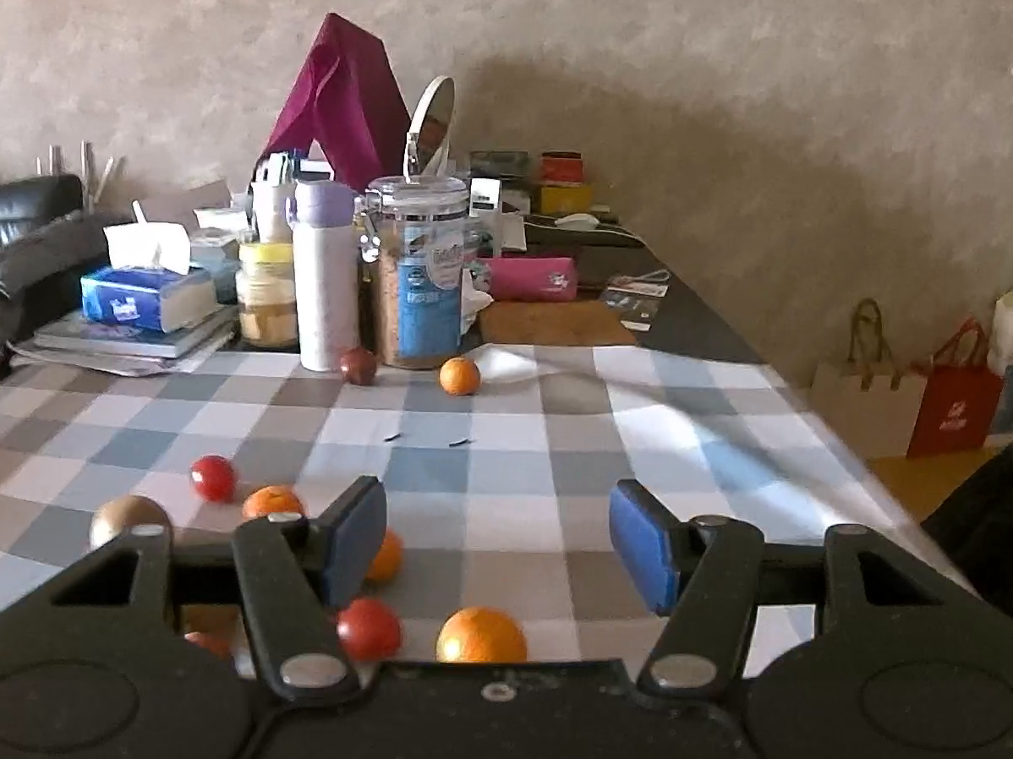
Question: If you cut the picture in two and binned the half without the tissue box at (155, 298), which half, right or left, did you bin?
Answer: right

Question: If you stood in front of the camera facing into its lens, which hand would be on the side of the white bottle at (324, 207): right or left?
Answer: right

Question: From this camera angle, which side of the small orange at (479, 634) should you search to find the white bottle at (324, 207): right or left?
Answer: left

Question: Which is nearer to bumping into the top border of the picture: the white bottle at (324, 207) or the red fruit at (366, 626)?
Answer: the white bottle

